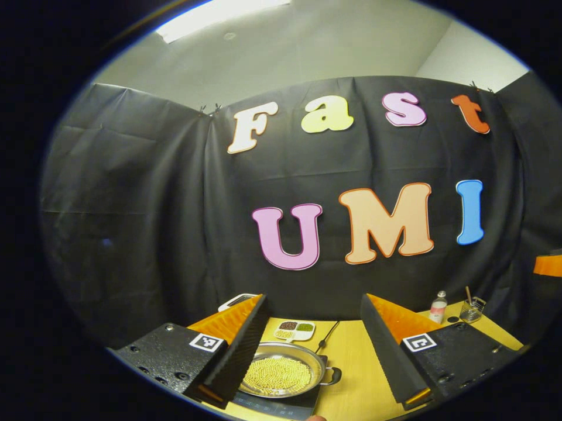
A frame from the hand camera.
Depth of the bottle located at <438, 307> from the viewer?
365mm
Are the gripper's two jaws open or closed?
The jaws are open, with a wide gap between them.
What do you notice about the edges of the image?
The edges are curved and fade to black, as with a fisheye lens.
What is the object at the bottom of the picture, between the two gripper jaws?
It is a metal pan holding lots of small, pale yellow, round pieces.
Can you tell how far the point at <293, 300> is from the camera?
705mm
